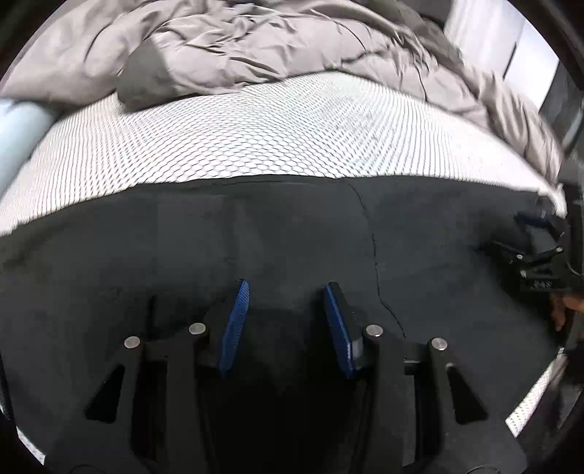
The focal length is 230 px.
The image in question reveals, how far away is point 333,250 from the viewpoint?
0.486ft

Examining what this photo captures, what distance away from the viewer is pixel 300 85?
0.354 meters

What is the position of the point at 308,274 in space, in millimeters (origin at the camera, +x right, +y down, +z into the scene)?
(13, 27, 135)

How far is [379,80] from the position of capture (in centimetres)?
43.0

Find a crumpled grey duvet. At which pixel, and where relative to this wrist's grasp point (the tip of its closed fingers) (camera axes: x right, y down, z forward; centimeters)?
(255, 47), offset (-5.8, -37.6, 18.4)

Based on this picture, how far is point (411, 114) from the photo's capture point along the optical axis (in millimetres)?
367

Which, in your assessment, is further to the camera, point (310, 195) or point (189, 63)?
point (189, 63)

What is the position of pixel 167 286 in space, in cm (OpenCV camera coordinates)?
(-6.9, 3.2, 11.5)

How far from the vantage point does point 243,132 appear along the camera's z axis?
244 mm

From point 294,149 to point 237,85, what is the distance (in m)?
0.189

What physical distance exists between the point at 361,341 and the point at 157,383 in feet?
0.248

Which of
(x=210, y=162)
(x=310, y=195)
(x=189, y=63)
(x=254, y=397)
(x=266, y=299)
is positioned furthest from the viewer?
(x=189, y=63)

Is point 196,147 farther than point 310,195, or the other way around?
point 196,147

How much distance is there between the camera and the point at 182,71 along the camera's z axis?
25.0 cm

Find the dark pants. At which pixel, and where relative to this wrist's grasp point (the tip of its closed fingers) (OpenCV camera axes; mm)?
[255,233], offset (-20, -33, 14)

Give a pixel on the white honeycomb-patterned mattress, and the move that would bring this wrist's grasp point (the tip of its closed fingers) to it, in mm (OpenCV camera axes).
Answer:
[255,134], offset (-36, -147, 113)

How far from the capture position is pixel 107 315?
3.76 inches

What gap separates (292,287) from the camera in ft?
0.423

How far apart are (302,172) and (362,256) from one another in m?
0.108

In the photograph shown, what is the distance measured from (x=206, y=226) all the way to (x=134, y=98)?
0.293m
